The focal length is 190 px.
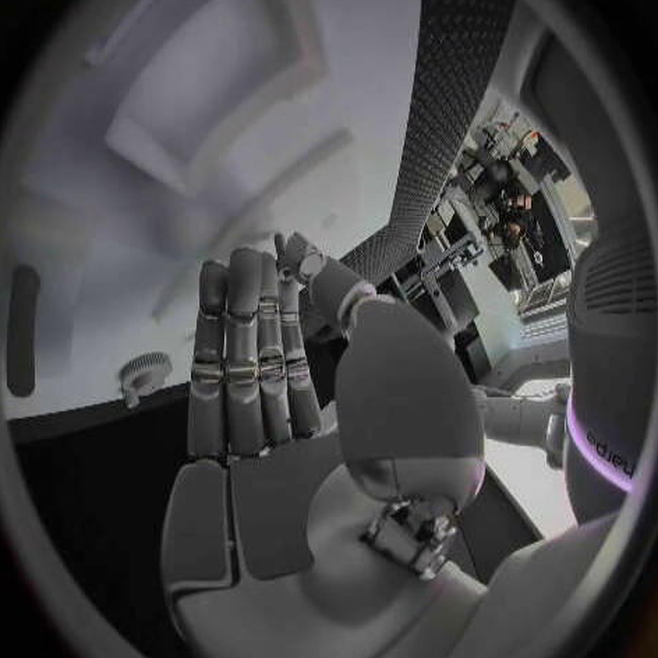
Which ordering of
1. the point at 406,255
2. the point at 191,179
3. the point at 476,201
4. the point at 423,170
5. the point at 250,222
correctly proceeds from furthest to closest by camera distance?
the point at 476,201, the point at 406,255, the point at 423,170, the point at 250,222, the point at 191,179

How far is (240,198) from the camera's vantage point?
0.290 feet

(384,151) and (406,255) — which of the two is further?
(406,255)

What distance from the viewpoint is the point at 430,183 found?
206mm

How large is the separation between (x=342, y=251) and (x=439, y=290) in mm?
1108

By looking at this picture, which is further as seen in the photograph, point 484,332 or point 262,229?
point 484,332

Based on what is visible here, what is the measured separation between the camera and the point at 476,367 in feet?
9.341

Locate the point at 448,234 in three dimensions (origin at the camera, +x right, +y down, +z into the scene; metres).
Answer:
(1.003, -0.629, 1.308)

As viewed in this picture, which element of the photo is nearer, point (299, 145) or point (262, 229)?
point (299, 145)

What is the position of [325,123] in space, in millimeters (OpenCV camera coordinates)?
(-2, -88, 77)

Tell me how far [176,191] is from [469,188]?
2.712 meters

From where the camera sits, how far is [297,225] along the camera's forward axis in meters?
0.136

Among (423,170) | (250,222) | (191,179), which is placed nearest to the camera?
(191,179)

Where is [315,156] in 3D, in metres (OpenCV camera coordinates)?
(-0.008, -0.081, 0.092)

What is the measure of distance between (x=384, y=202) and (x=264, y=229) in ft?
0.456

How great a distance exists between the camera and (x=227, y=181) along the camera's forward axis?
0.247 ft

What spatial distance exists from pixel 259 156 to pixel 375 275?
441 millimetres

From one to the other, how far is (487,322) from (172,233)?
12.008 feet

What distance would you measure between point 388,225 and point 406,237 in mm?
133

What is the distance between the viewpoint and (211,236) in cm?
9.6

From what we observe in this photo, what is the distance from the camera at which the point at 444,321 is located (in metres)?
1.057

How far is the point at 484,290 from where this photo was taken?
93.97 inches

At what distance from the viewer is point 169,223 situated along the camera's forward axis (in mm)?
69
